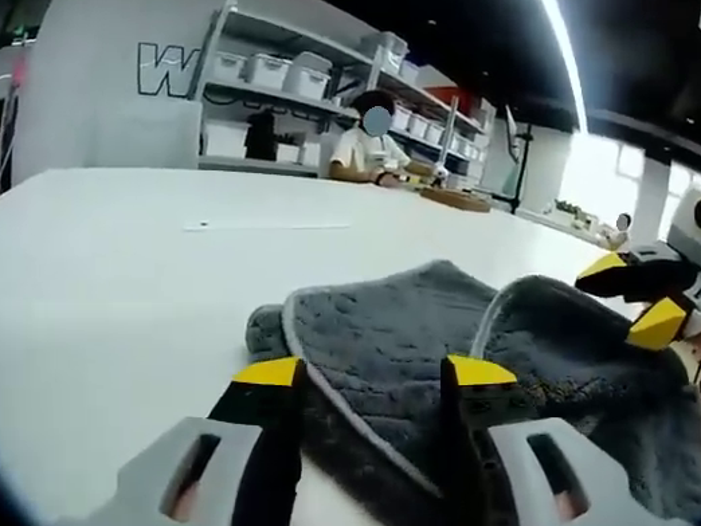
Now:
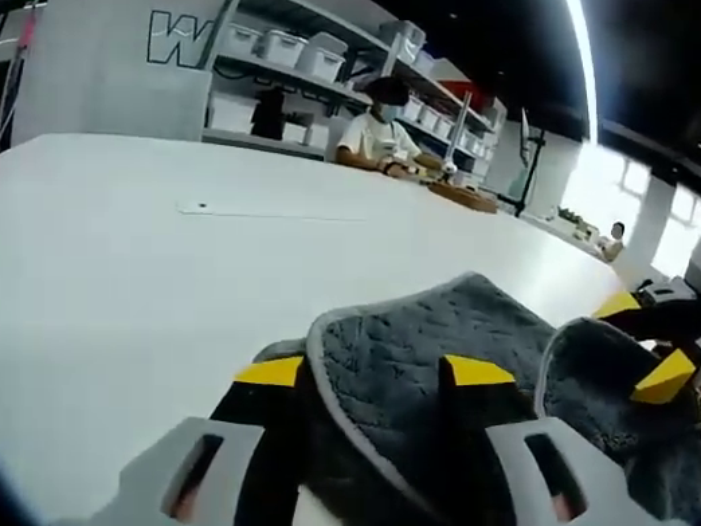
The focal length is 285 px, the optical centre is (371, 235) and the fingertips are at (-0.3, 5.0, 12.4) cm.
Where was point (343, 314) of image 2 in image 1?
[314, 291]
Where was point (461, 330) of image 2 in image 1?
[429, 307]
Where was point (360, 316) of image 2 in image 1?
[329, 292]
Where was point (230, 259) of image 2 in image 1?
[229, 264]
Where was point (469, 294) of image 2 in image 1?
[435, 278]
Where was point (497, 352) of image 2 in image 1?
[459, 325]
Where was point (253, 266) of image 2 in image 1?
[249, 268]
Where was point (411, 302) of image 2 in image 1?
[379, 284]
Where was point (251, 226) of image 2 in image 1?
[248, 238]
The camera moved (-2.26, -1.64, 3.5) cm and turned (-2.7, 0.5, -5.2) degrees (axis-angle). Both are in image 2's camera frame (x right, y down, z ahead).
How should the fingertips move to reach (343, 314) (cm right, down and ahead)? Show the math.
In image 1: (314, 291)
Lens distortion: small
With the camera's turn undone = (314, 291) rotated by (2.7, -0.5, 5.2) degrees = (308, 272)
Shift in y = 272 - 314 = -42 px
Pixels from centre = 272 - 235 = 37 px
Depth = (focal length × move down - pixels from centre × move ahead) / shift = (285 × (-1.64) - 37 × 3.5) / (-42) = (-467.4 - 129.5) / (-42) = -596.9 / (-42) = 14.2 cm
Right of the camera ≈ -1.5 cm
Down from the camera ≈ 4.1 cm
Offset = (right, down, depth) - fingertips = (-1.5, 4.1, 14.2) - (-0.3, 5.0, 12.4) = (-1.2, -0.9, 1.8) cm
If I closed now, would that point be between the fingertips? no
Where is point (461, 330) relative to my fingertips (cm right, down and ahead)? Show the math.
In image 1: (429, 307)
Lens distortion: too large to triangulate
Estimated depth ≈ 18.0 cm
Right of the camera ≈ 6.1 cm
Down from the camera ≈ 6.5 cm
Offset = (right, down, depth) - fingertips = (6.1, 6.5, 18.0) - (-0.3, 5.0, 12.4) = (6.4, 1.5, 5.6) cm
If I closed now, would that point be between the fingertips? no
